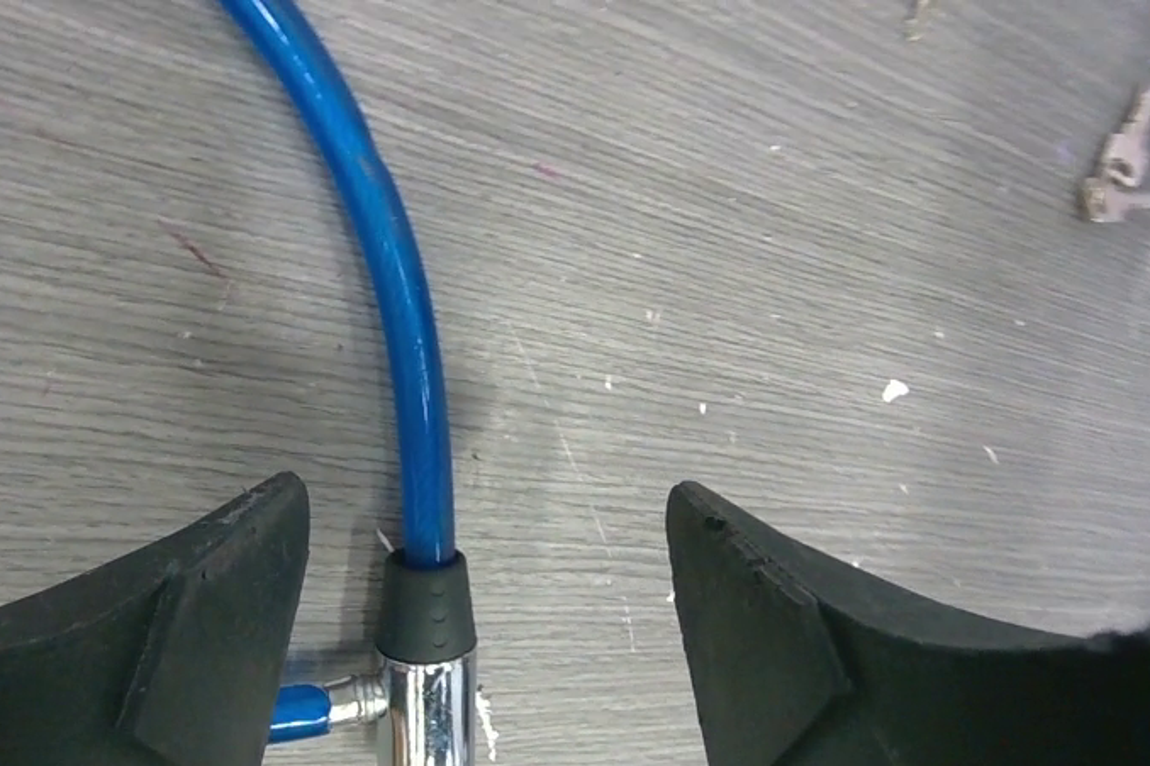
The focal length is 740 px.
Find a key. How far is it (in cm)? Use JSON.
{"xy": [1123, 153], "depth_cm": 27.3}
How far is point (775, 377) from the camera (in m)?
0.226
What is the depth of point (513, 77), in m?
0.176
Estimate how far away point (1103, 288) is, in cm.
28.9
